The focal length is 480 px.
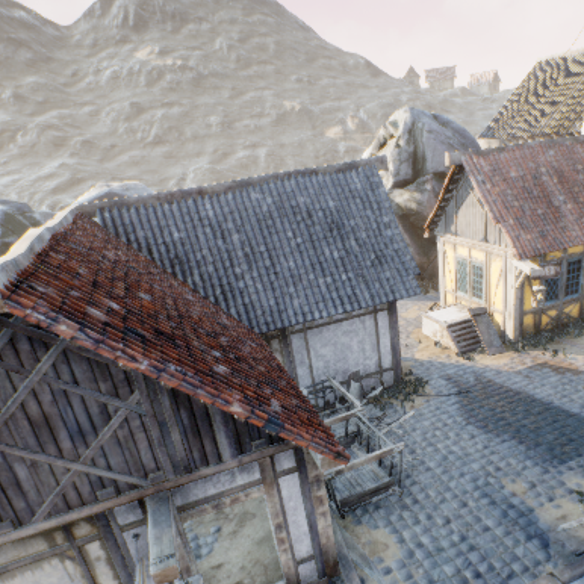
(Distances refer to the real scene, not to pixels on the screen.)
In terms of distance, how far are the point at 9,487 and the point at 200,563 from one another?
14.1 feet

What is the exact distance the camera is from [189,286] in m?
11.3

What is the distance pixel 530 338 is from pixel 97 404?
43.8ft

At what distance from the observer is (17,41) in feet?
300

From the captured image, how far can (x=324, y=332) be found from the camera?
40.9 feet

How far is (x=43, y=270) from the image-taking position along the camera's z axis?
19.7ft

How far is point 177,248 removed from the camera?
1177cm

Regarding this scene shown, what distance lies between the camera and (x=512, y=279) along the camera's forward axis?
46.7 feet

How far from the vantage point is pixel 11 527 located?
5.61m

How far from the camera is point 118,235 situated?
11.7 meters

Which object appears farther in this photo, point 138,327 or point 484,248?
point 484,248

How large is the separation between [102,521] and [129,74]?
305ft

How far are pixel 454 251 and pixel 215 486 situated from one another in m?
13.0

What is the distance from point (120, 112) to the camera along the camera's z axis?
75.8 metres

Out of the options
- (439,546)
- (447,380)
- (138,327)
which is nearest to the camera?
(138,327)

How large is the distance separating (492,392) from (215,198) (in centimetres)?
871

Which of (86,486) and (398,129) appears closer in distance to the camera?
(86,486)

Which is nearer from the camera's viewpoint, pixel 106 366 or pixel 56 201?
pixel 106 366

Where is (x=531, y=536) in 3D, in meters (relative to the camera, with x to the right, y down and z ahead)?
(4.21, 4.28, 7.62)

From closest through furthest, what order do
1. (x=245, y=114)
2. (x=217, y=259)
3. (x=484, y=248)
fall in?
(x=217, y=259), (x=484, y=248), (x=245, y=114)

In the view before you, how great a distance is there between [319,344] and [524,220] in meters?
7.38

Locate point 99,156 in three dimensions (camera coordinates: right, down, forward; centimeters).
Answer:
(-2305, -1593, 6473)

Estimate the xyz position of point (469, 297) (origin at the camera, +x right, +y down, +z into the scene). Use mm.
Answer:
(6243, 218, 16464)
